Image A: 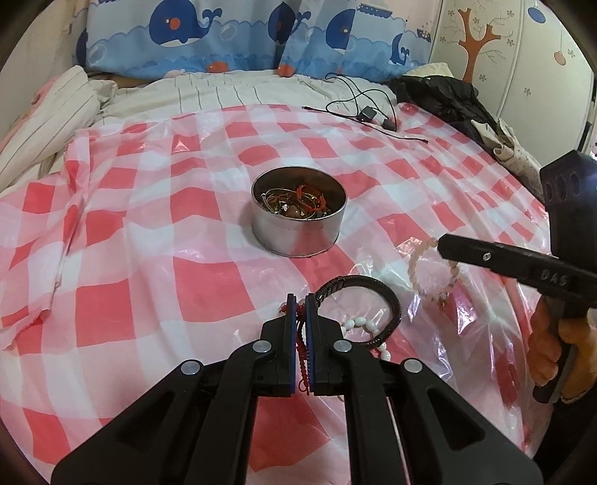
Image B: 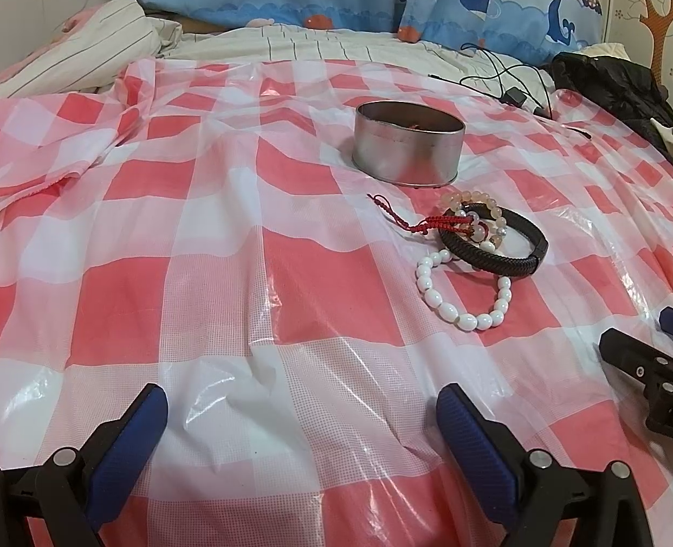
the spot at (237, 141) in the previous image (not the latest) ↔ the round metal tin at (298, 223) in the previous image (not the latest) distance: 25.9cm
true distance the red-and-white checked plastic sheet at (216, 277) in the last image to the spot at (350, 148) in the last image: 21.3cm
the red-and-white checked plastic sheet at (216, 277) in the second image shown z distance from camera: 13.9cm
